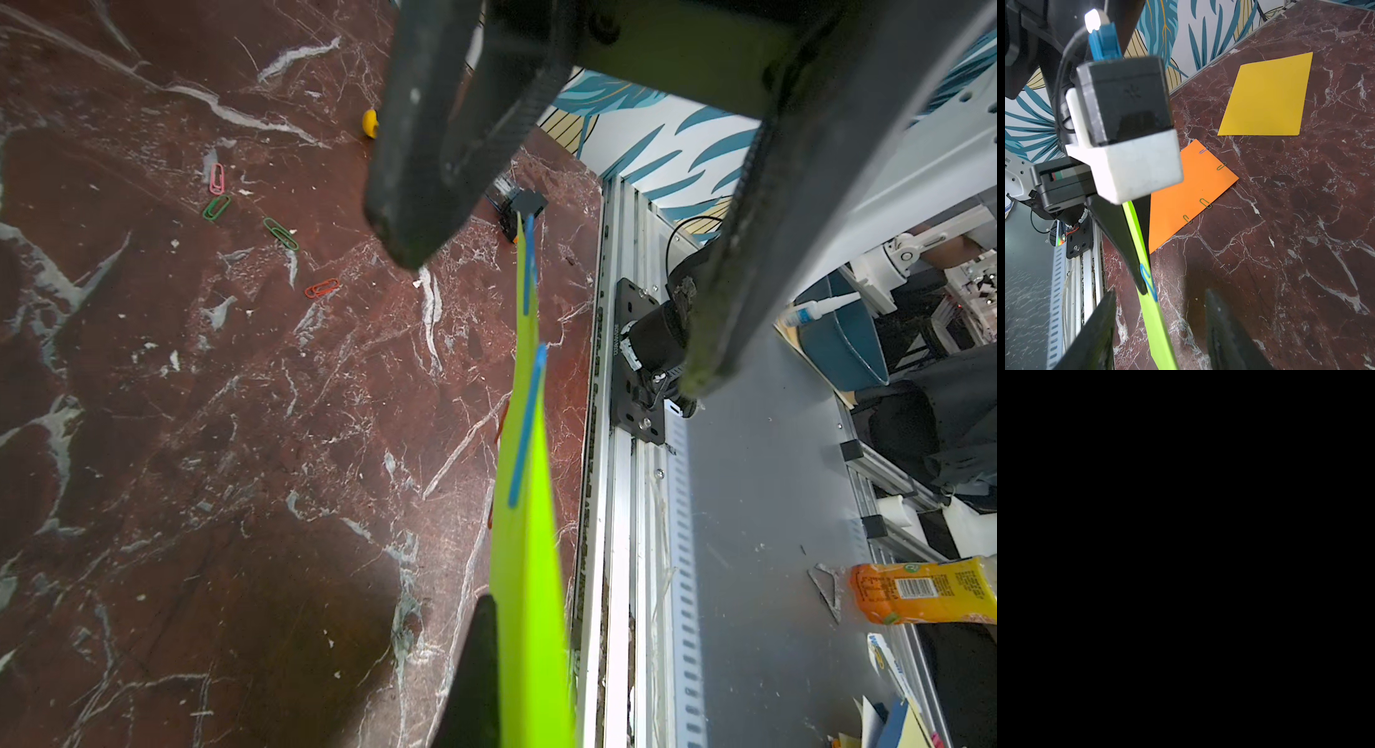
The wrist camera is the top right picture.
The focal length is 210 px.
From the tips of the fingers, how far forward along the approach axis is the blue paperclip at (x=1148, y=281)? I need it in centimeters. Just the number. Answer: 3.8
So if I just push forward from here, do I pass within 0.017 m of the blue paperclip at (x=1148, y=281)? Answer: No
